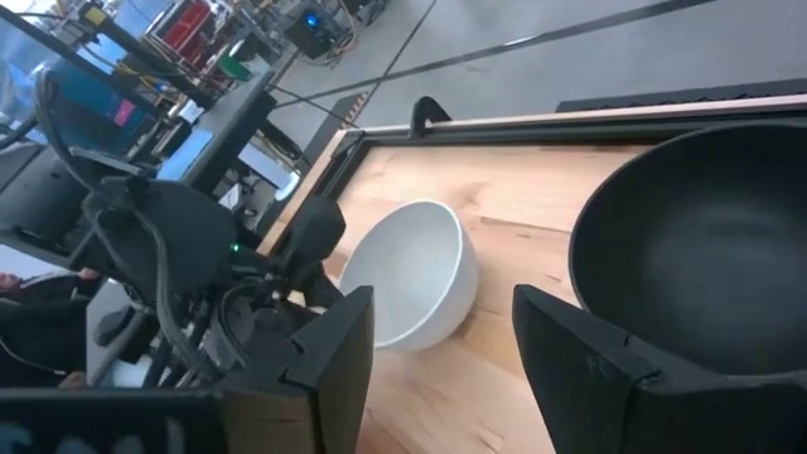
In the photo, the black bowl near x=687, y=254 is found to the right of the gripper.
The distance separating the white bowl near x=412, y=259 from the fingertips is 328 mm.
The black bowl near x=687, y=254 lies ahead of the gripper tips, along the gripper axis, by 145 mm.
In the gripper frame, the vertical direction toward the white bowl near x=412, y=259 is down.
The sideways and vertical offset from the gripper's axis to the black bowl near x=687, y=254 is 172 mm right and 52 mm down.
